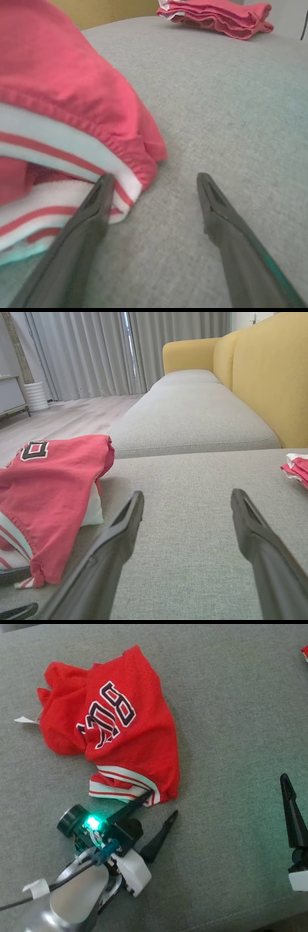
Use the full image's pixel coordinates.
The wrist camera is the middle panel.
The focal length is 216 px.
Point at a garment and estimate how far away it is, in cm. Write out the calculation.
Location: (48, 492)
Opposite edges: (1, 468), (82, 526)
Size in the image = √((82 − 1)² + (526 − 468)²) = 100 px
Actual size ≈ 10.2 cm
Distance = focal length × actual size ÷ size in the image = 216 × 10.2 ÷ 100 = 22.0 cm
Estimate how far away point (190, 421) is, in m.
0.67
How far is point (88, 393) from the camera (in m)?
3.60
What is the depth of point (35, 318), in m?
3.07
